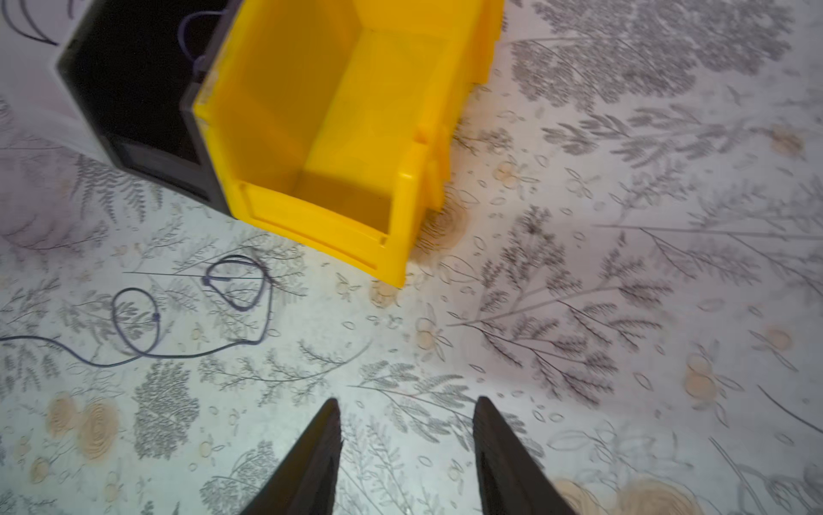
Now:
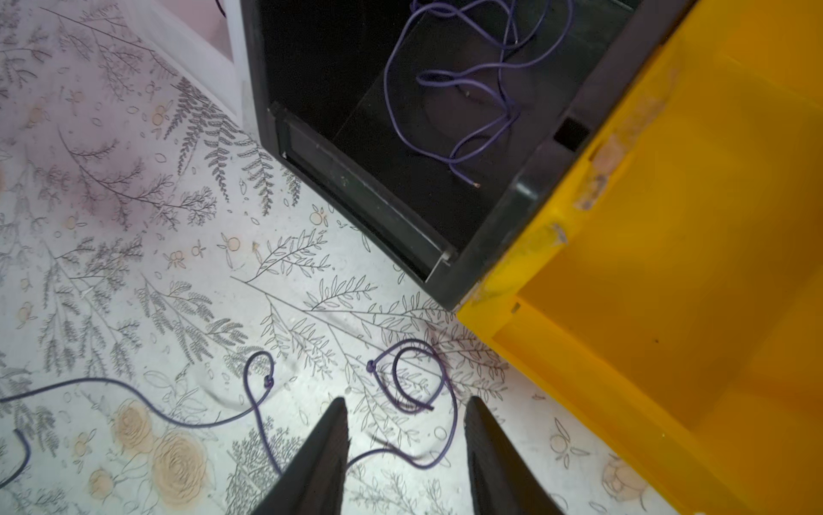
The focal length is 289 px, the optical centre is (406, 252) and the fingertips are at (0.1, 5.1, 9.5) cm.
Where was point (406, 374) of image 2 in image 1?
[244, 286]
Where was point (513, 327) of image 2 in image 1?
[253, 203]
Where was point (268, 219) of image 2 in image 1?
[143, 224]
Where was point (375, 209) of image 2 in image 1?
[180, 173]
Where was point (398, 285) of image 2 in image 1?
[230, 231]
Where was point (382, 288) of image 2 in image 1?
[221, 237]
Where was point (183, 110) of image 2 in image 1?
[81, 177]
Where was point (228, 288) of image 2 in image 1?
[121, 281]
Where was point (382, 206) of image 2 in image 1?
[179, 168]
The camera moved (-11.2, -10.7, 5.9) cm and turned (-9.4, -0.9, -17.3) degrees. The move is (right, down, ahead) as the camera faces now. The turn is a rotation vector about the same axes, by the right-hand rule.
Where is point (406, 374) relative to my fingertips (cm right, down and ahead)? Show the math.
Match in image 1: (244, 286)
Lens distortion: small
With the camera's turn undone = (244, 286) rotated by (9.4, 0.9, 17.3) degrees = (253, 190)
Parallax in y = 190 − 374 = -184 px
Pixels from centre = 190 − 252 = -62 px
Depth = (focal length × move down − pixels from centre × move ahead) ÷ parallax = (289 × (-10.7) − (-62) × 5.9) ÷ (-184) = (-3092.3 − (-365.8)) ÷ (-184) = -2726.5 ÷ (-184) = 14.8 cm
Right of the camera ≈ 0.0 cm
Down from the camera ≈ 5.8 cm
Offset = (right, down, depth) − fingertips = (0.0, 5.8, 14.8) − (0.1, 5.1, 9.5) = (-0.1, 0.7, 5.3) cm
If I closed now, would that point be between the fingertips? no
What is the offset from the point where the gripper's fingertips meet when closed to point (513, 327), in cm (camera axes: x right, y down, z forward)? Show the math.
Match in image 1: (253, 203)
Lens distortion: small
With the camera's turn undone = (253, 203) rotated by (9.4, 0.9, 17.3) degrees = (280, 108)
Parallax in x = 280 − 513 = -233 px
Pixels from centre = 280 − 406 = -126 px
Depth = (focal length × move right − pixels from centre × move ahead) ÷ parallax = (289 × (-11.2) − (-126) × 5.9) ÷ (-233) = (-3236.8 − (-743.4)) ÷ (-233) = -2493.4 ÷ (-233) = 10.7 cm
Right of the camera ≈ 4.0 cm
Down from the camera ≈ 2.6 cm
Offset = (right, down, depth) − fingertips = (4.0, 2.6, 10.7) − (0.1, 5.1, 9.5) = (3.9, -2.5, 1.2) cm
If I closed now, would that point be between the fingertips? no
